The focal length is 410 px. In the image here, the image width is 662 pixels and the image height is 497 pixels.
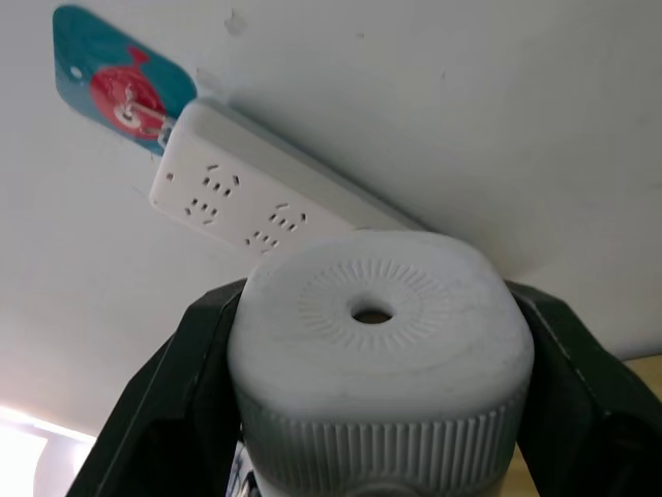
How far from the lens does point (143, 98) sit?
0.661 ft

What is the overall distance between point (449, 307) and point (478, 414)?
0.021m

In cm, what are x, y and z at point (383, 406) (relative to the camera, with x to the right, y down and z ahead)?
(0.8, 2.4, 6.0)

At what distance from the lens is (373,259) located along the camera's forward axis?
9.2 cm

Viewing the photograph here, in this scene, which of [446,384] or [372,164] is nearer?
[446,384]

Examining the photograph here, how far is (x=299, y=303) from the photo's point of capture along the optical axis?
79 millimetres

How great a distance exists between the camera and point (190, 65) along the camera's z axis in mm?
187

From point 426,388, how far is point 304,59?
6.30 inches

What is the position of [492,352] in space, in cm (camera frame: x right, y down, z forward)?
(2.7, 1.7, 6.6)

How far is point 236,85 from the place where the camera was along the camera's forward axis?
0.636ft

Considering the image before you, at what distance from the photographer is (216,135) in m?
0.190

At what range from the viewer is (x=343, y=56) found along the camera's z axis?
0.174 meters

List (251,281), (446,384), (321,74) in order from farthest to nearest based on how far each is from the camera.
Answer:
(321,74) > (251,281) > (446,384)

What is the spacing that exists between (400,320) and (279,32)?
5.76 inches

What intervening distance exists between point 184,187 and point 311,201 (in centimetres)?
6.7

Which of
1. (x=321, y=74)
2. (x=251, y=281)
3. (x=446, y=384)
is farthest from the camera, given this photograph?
(x=321, y=74)

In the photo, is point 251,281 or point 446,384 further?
point 251,281

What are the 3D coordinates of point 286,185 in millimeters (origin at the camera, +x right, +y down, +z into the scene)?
(-23, -31, 205)

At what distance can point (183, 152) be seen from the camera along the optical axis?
194 millimetres

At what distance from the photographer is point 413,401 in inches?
2.38

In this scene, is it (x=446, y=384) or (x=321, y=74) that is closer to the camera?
(x=446, y=384)

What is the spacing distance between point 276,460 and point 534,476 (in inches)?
1.81

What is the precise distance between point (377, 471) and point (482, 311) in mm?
33
